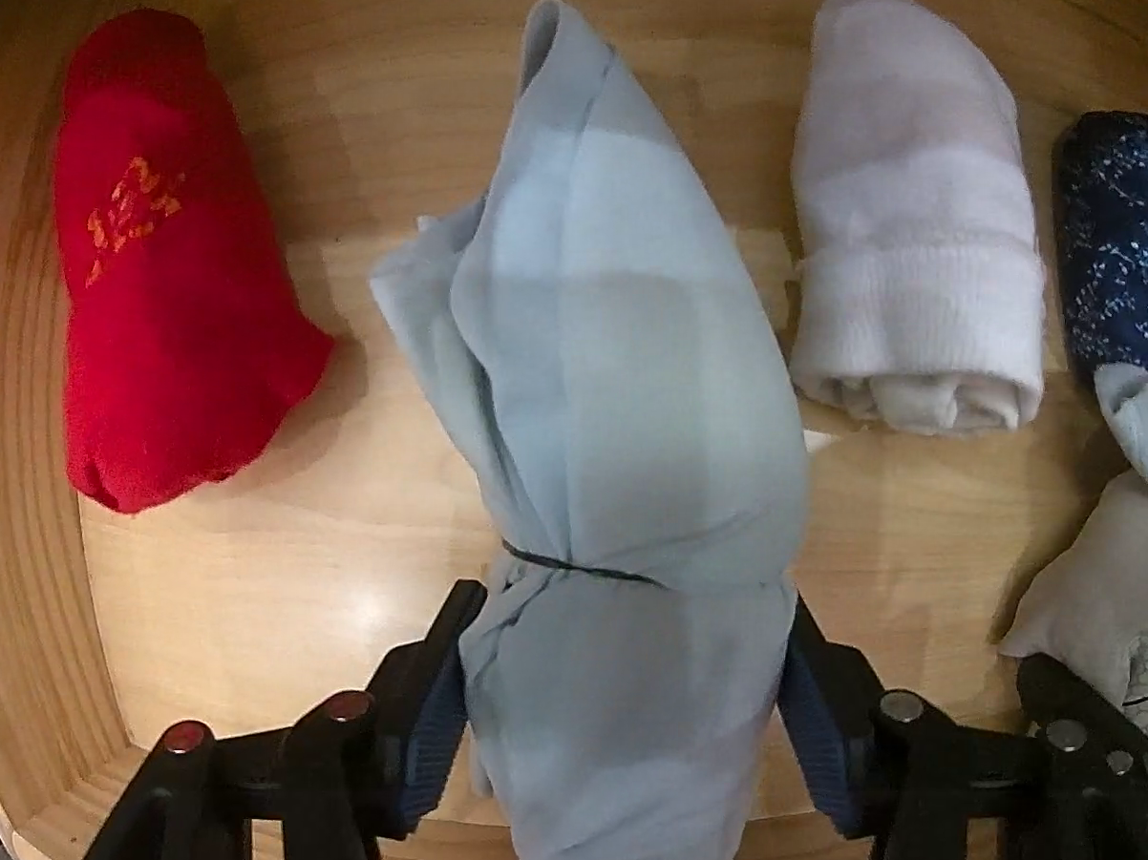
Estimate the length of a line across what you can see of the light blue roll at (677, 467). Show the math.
Actual span ≈ 5.3 cm
Edge pixels: (486, 509), (801, 441)
Span in pixels = √((801 − 486)² + (509 − 441)²) = 322 px
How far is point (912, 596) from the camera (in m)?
0.137
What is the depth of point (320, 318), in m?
0.128
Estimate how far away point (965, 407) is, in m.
0.096
